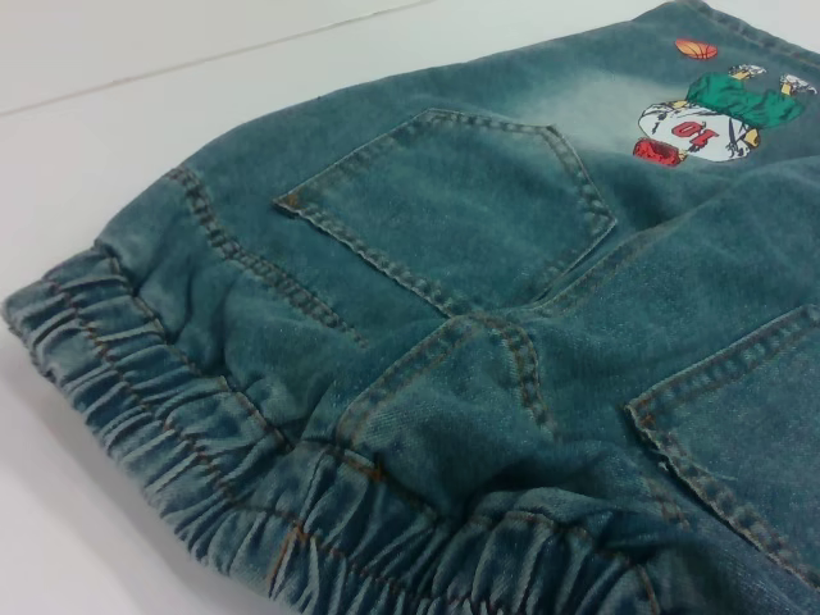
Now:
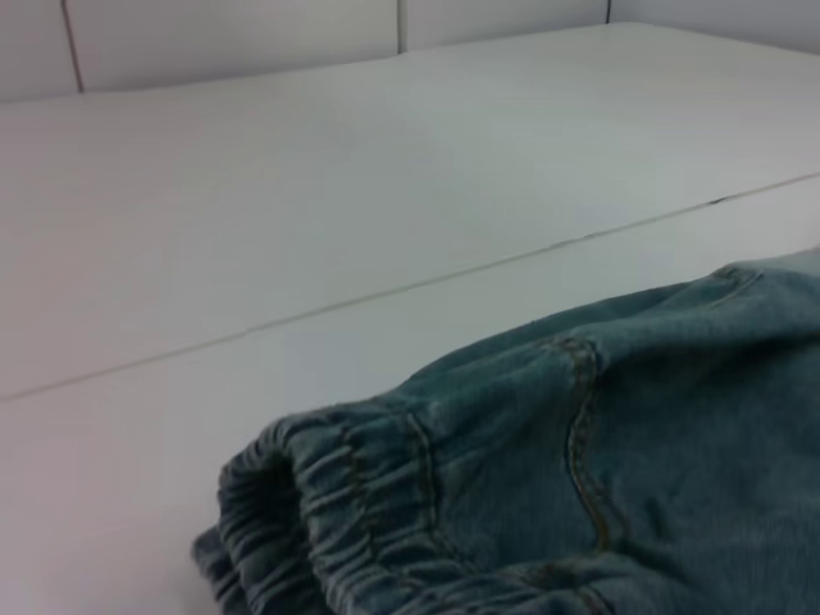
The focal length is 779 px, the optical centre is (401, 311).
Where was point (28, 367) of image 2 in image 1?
out of view
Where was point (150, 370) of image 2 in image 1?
out of view
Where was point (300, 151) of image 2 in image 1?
out of view
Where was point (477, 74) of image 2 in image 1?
out of view
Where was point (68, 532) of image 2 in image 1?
out of view
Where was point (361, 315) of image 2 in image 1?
[151, 92]
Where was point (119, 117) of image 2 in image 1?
out of view
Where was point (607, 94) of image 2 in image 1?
out of view
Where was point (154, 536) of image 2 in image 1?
out of view
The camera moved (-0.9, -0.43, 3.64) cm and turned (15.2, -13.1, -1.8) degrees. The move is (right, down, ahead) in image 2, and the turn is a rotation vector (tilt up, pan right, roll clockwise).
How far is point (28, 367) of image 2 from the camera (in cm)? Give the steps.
Match in image 1: out of view, so can't triangulate
Estimated depth ~ 37.1 cm
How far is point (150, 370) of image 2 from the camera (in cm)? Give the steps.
Match in image 1: out of view, so can't triangulate
Estimated depth ~ 36.7 cm
